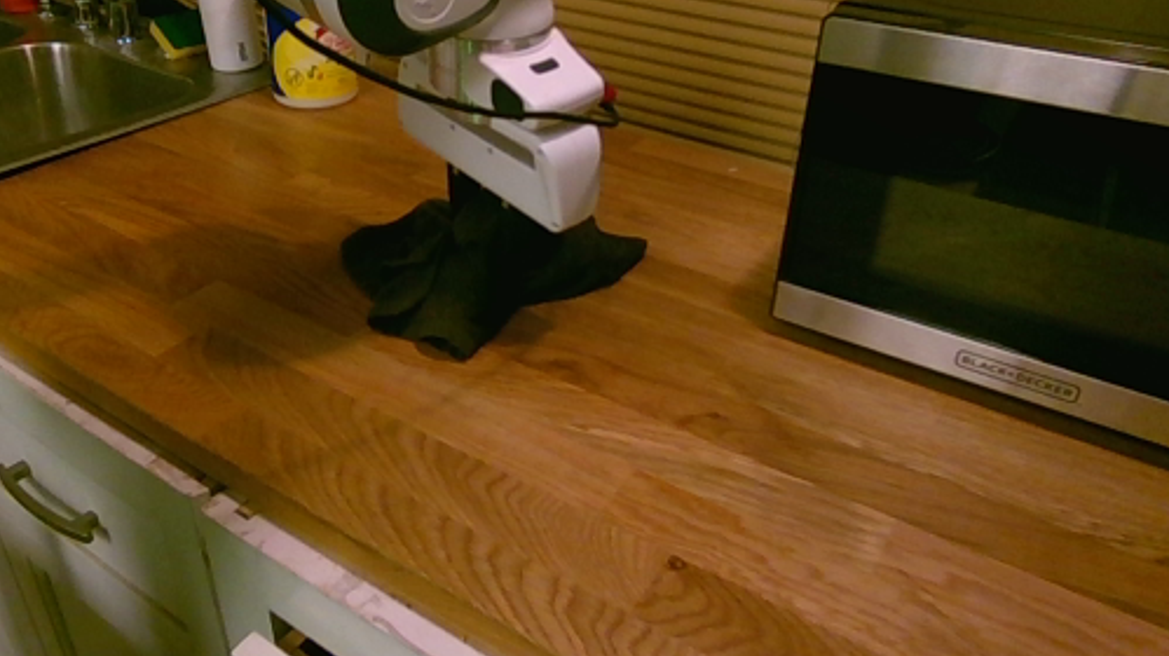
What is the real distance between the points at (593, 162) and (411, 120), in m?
0.18
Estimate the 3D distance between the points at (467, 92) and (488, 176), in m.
0.08
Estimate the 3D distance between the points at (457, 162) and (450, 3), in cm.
18.1
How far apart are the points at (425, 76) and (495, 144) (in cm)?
8.5
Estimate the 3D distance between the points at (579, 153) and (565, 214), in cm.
4.1
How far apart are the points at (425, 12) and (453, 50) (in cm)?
8.1
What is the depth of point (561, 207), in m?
0.61
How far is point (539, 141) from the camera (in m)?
0.59
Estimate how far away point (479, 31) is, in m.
0.59
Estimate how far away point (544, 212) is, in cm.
62.9
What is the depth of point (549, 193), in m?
0.61
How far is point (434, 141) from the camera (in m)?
0.71
